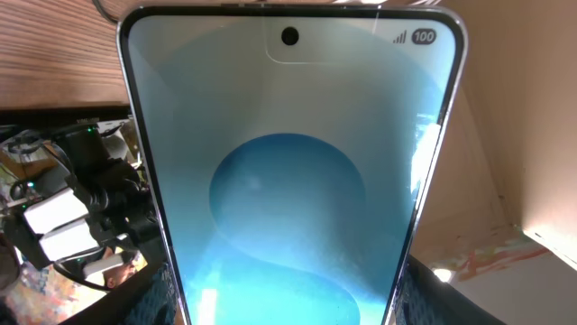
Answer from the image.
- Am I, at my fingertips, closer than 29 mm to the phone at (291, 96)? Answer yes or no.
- No
